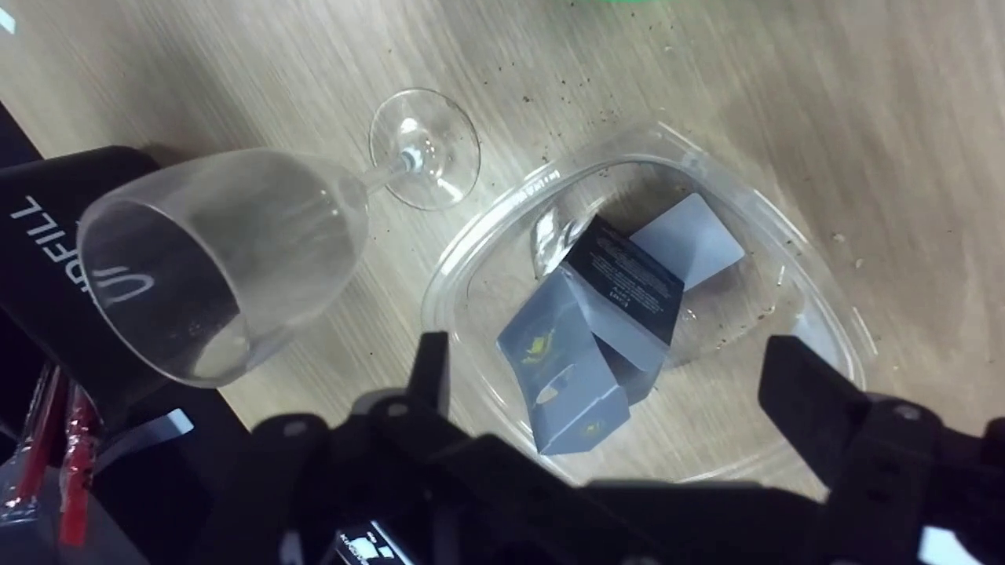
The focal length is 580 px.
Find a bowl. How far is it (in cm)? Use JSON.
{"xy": [699, 434], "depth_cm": 40.1}
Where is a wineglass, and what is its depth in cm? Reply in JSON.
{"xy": [221, 242], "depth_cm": 19.3}
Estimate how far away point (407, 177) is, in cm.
39.2
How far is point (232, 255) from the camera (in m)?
0.20
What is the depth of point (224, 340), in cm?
23.5
